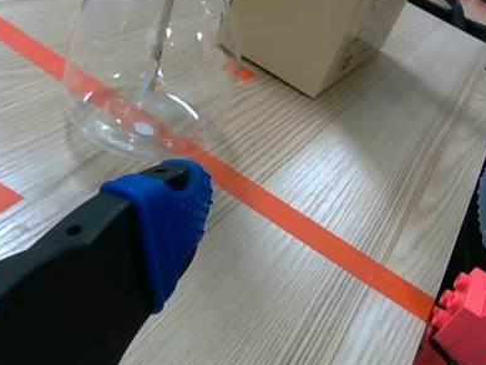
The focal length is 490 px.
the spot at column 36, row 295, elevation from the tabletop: 4.9 inches.
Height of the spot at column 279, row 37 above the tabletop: 1.4 inches.
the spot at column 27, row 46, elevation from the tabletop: 0.0 inches.
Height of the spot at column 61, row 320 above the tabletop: 4.7 inches.
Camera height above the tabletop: 7.7 inches.
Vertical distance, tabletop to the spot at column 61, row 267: 4.9 inches.
